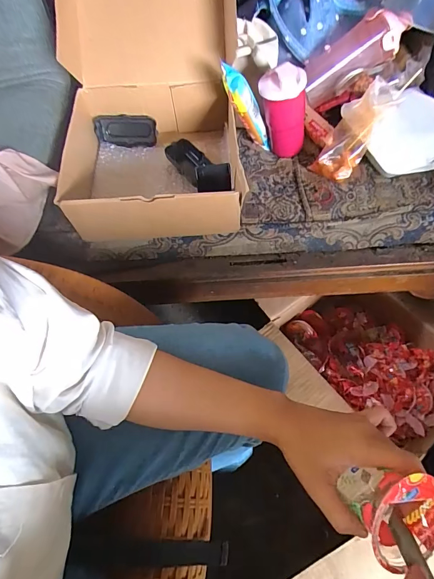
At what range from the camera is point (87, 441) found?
0.36 metres

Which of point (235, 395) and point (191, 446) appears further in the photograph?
point (191, 446)

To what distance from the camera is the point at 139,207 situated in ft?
1.62

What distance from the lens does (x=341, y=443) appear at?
285mm

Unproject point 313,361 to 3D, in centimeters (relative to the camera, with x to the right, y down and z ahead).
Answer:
(19.7, 14.8, 71.2)

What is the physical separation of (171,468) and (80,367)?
160mm

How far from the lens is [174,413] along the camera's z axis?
12.99 inches

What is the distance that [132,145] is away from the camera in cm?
66.0

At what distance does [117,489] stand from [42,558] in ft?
0.35

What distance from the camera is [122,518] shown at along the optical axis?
1.302 feet

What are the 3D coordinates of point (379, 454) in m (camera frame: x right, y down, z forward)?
(0.127, 0.129, 0.273)

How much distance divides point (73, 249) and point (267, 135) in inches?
16.16

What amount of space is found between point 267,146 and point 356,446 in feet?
1.84

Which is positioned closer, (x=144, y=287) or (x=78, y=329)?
(x=78, y=329)

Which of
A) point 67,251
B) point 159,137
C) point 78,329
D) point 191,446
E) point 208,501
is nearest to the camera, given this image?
point 78,329

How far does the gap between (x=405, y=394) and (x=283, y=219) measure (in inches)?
16.44

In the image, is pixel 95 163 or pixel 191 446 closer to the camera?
pixel 191 446

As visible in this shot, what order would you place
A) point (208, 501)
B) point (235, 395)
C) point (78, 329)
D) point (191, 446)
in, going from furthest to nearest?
point (208, 501)
point (191, 446)
point (235, 395)
point (78, 329)

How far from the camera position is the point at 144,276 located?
0.60 meters

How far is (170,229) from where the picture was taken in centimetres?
54.0

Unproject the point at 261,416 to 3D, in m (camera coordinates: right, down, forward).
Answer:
(0.041, 0.116, 0.317)

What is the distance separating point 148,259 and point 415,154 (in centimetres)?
47.2

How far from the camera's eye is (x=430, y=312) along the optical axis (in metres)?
0.71
